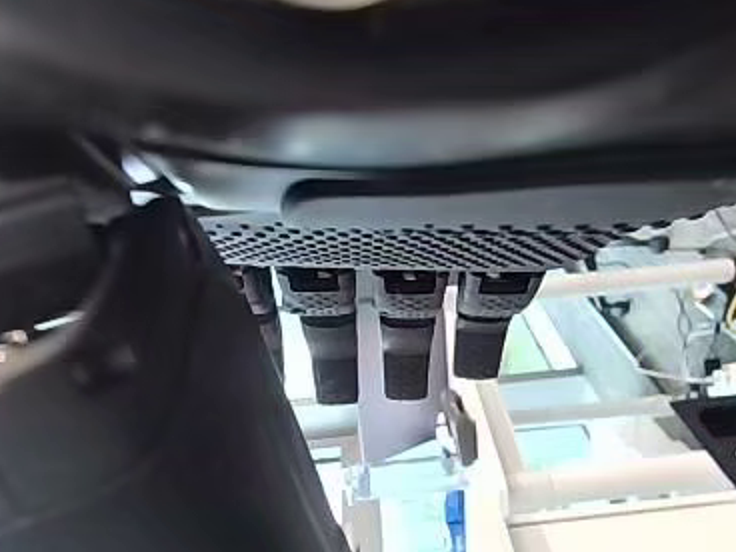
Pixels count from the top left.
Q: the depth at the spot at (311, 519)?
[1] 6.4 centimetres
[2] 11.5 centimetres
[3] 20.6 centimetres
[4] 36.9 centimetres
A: [1] 6.4 centimetres
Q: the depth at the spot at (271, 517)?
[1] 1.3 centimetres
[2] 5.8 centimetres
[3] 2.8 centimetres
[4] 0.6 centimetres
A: [2] 5.8 centimetres
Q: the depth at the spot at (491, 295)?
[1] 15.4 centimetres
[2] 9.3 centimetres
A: [1] 15.4 centimetres
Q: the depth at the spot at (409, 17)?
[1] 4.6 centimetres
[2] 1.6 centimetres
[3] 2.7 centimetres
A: [1] 4.6 centimetres
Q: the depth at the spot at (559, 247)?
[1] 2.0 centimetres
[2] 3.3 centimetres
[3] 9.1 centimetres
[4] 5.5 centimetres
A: [3] 9.1 centimetres
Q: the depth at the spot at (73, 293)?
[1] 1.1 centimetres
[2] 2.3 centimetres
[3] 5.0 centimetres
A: [3] 5.0 centimetres
